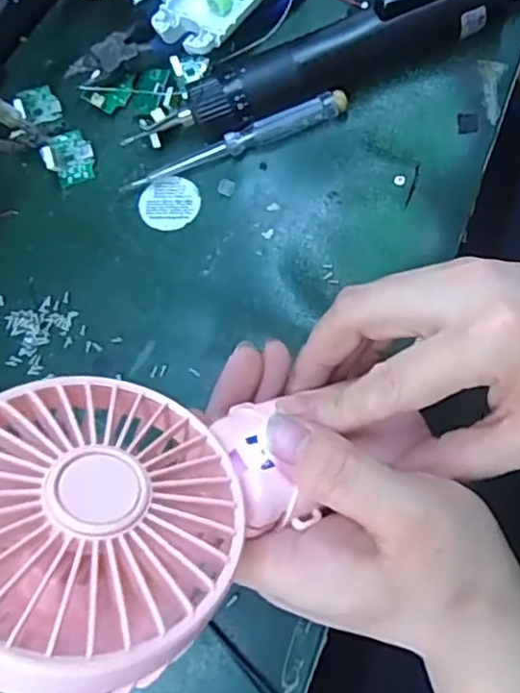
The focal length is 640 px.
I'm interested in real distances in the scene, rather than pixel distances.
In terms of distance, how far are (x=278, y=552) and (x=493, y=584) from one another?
2.92 inches

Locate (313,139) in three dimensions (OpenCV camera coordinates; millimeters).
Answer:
(33, -126, 365)

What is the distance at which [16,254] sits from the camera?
0.381 metres

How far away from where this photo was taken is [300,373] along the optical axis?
0.264 metres

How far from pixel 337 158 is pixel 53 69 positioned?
187 mm

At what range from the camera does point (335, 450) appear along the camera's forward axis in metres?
0.225

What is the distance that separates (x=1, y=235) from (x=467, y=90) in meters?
0.287

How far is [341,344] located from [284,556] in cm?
7.6

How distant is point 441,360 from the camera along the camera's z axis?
0.218 meters

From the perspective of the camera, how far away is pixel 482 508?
0.774 ft

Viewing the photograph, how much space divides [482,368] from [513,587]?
3.19 inches

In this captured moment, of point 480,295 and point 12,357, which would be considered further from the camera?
point 12,357

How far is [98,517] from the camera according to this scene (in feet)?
0.620

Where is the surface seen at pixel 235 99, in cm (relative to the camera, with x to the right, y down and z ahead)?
(-1.3, -14.0, 34.4)

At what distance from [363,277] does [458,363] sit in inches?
5.70

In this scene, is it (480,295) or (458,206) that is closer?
(480,295)

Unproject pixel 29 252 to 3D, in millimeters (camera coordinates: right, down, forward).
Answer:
(-128, -58, 380)

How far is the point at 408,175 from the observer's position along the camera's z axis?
1.144ft

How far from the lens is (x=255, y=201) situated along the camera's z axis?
365 millimetres

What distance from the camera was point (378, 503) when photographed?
0.722ft
